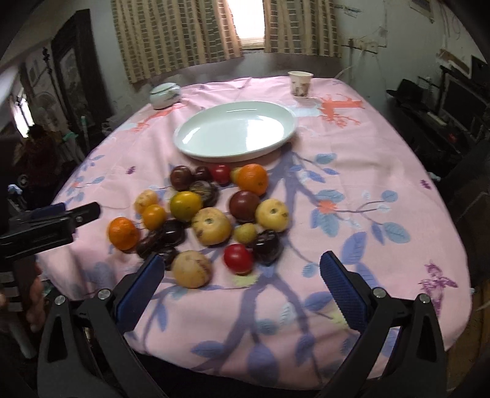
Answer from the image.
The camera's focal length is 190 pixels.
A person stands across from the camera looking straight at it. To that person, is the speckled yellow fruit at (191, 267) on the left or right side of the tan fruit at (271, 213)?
right
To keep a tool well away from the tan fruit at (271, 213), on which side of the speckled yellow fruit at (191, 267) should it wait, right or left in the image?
left
